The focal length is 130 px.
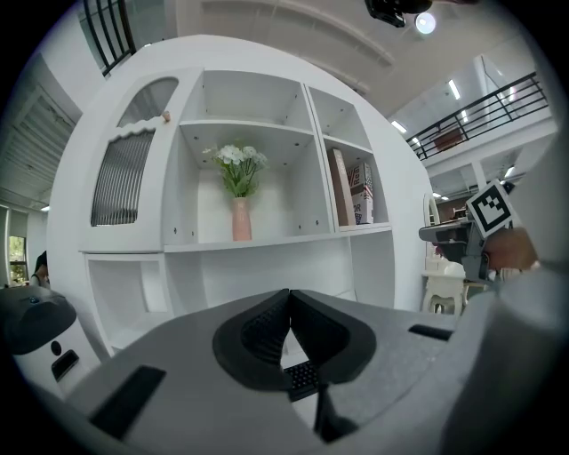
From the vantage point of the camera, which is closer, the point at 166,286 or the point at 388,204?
the point at 166,286

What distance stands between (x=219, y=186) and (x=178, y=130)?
0.846 feet

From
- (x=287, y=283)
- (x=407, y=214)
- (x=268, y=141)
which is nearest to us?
(x=268, y=141)

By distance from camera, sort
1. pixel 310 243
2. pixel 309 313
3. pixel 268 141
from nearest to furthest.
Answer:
1. pixel 309 313
2. pixel 268 141
3. pixel 310 243

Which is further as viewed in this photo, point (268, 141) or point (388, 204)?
point (388, 204)

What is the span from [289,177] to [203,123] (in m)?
0.39

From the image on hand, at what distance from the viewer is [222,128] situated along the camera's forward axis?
29.4cm

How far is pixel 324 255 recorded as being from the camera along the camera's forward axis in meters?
0.59

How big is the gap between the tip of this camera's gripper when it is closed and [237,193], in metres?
0.34

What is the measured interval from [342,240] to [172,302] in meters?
0.68

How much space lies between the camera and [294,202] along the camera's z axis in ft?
1.77

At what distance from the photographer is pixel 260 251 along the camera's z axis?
20.07 inches

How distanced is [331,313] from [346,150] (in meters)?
0.54

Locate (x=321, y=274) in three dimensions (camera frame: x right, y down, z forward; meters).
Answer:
(0.158, 0.218, 0.576)

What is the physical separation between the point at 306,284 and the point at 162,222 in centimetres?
54.0

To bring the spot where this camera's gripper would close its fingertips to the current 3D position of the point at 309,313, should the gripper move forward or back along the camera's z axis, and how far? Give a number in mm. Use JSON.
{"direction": "back", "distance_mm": 30}

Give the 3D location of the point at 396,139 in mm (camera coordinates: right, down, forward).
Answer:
(1218, -962, 1070)

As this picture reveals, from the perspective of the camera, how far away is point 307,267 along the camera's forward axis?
0.56 metres

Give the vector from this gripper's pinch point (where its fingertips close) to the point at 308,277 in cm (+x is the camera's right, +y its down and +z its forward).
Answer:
(8.6, 17.0, 44.4)

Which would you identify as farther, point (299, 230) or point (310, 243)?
point (310, 243)

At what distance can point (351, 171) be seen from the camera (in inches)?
21.18

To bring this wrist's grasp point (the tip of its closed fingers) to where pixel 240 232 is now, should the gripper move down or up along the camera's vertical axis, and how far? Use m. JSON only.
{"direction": "up", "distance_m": 0.035}

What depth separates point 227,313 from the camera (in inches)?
2.64

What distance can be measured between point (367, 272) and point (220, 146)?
764 mm

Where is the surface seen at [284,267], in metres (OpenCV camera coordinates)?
(-0.009, 0.170, 0.528)

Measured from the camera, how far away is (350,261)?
0.64 meters

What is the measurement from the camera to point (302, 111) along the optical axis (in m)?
0.40
